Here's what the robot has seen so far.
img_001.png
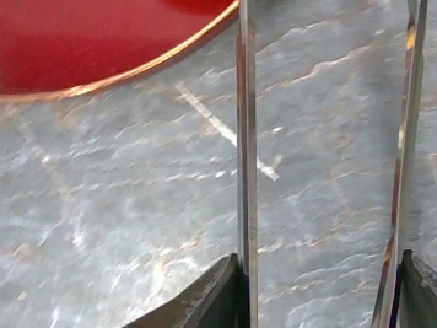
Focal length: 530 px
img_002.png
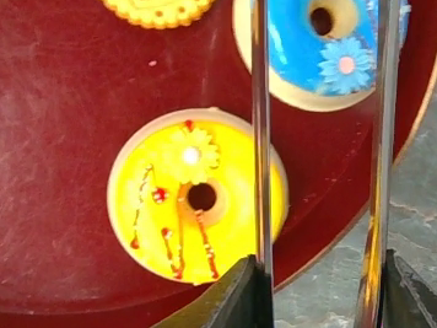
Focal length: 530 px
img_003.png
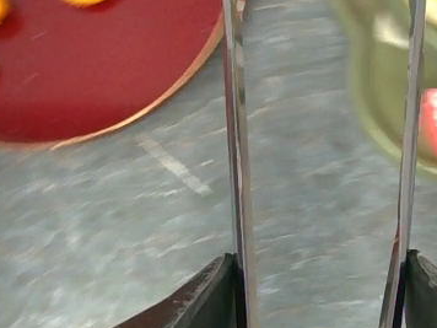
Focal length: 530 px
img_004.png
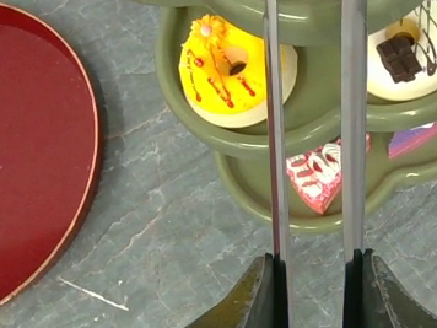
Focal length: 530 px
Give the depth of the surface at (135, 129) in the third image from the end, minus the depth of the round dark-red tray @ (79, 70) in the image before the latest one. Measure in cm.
-21.4
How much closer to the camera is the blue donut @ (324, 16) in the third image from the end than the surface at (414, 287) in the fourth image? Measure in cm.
19.0
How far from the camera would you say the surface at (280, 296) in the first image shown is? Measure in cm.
24.7
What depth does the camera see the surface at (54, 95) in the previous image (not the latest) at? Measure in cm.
43.6
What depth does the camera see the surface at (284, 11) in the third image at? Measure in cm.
43.1
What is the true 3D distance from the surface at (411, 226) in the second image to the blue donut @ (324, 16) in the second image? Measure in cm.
11.1
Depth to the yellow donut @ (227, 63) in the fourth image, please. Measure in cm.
31.4
